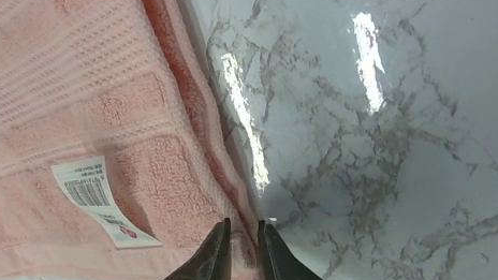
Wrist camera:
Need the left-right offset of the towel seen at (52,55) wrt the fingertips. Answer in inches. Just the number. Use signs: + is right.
-3.1
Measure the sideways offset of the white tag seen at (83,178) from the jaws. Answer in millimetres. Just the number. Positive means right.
-66
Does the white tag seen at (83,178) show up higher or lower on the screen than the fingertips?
higher
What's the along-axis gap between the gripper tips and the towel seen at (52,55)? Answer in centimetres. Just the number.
7.0
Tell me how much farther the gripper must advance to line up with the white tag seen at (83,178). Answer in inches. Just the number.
1.1
